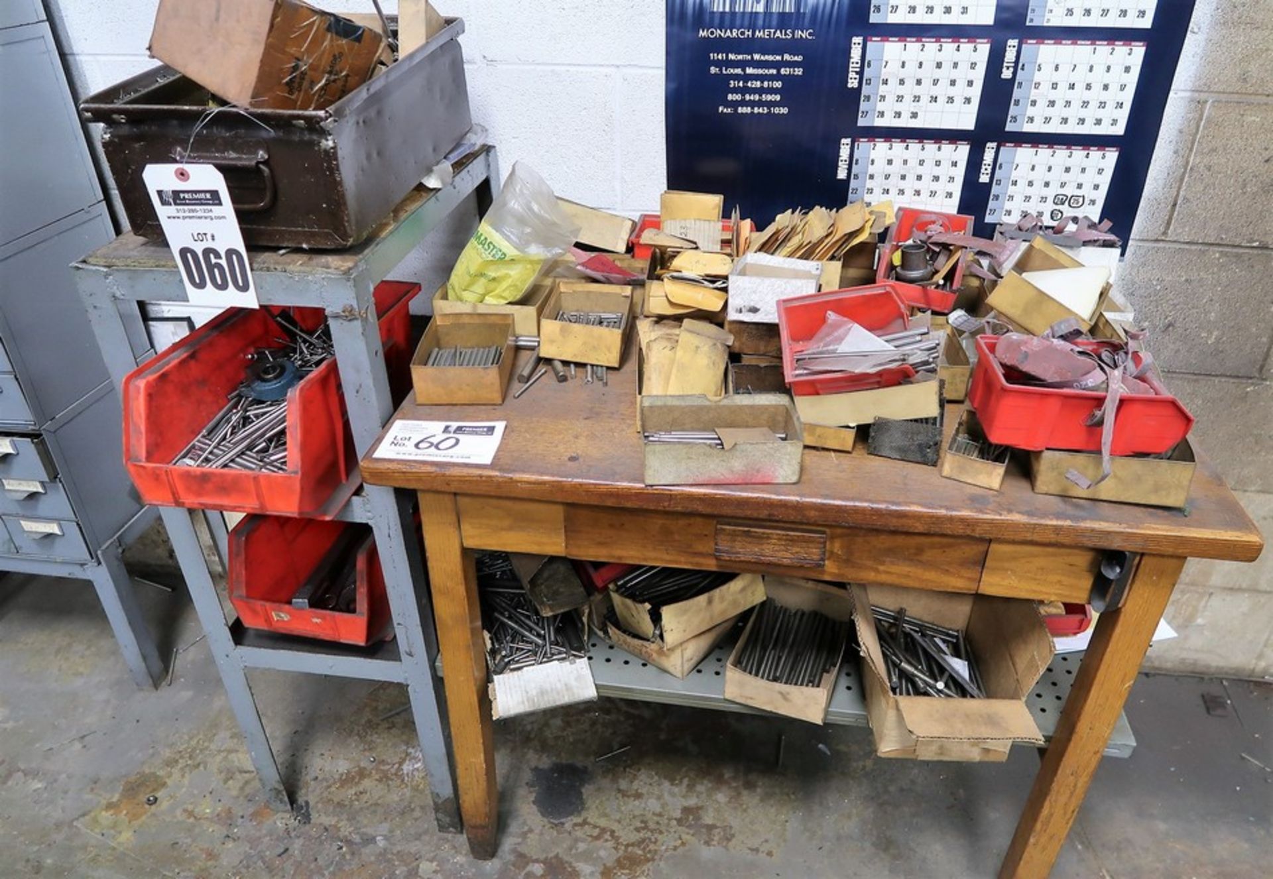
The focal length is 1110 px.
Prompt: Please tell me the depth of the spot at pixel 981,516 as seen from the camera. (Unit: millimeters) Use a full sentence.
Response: Looking through the camera, the spot at pixel 981,516 is about 1270 mm away.

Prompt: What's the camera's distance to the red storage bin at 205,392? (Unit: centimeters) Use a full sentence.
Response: From where the picture was taken, the red storage bin at 205,392 is about 152.5 cm away.

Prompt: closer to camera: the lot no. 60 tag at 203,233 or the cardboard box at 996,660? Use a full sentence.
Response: In the depth comparison of the lot no. 60 tag at 203,233 and the cardboard box at 996,660, the closer one is the lot no. 60 tag.

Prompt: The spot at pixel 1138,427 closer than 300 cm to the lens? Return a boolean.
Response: True

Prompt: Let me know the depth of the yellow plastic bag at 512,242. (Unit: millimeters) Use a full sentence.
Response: In camera coordinates, the yellow plastic bag at 512,242 has a depth of 1637 mm.

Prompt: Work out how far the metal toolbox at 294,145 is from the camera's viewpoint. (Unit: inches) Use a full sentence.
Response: The metal toolbox at 294,145 is at a depth of 51.8 in.

